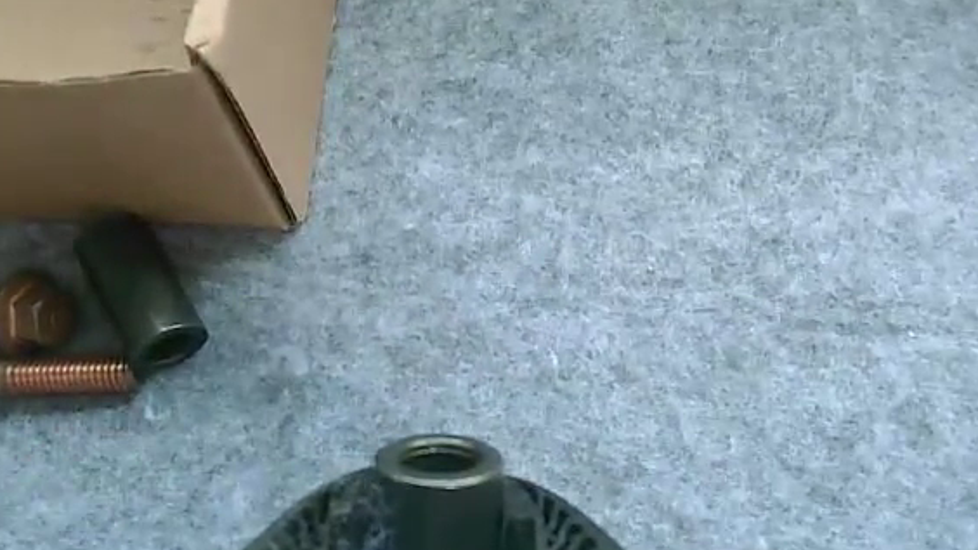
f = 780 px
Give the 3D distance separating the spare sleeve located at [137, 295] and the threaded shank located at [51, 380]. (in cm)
2.9 cm
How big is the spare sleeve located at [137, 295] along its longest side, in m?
0.038 m
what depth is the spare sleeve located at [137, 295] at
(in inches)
7.1 in
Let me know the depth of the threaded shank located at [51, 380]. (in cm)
18.2 cm
